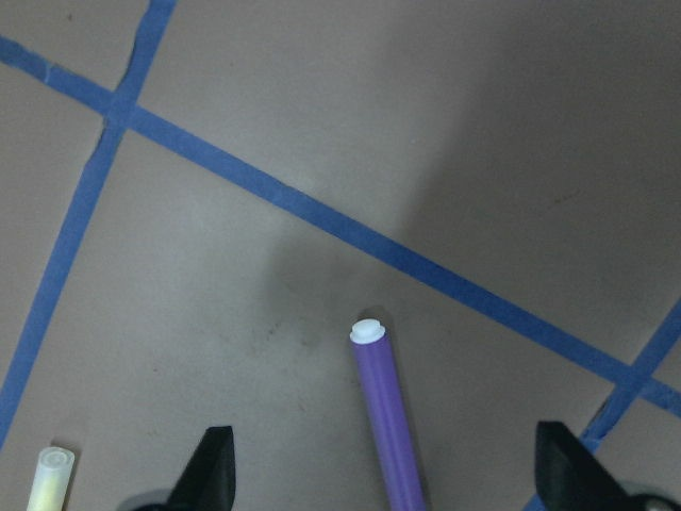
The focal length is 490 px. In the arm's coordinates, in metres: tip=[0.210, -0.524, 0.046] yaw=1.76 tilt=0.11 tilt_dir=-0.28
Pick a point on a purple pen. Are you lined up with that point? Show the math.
Purple pen: pixel (369, 340)
Going straight down, the gripper lands at: (379, 373)
Error right in the picture ≈ -0.003 m
Error up in the picture ≈ 0.015 m
Picture right, in the arm's axes = (cos(yaw), sin(yaw)) = (cos(1.76), sin(1.76)) = (-0.188, 0.982)
Picture up, in the arm's axes = (-sin(yaw), cos(yaw)) = (-0.982, -0.188)
Move = error right · picture right + error up · picture up = -0.003 · (-0.188, 0.982) + 0.015 · (-0.982, -0.188) = (-0.014, -0.006) m
Goal = tip + move = (0.210, -0.524) + (-0.014, -0.006) = (0.196, -0.530) m
Distance to move = √((-0.014)² + (-0.006)²) = 0.015 m
Lined up (within 0.02 m)? 0.015 < 0.02, so yes
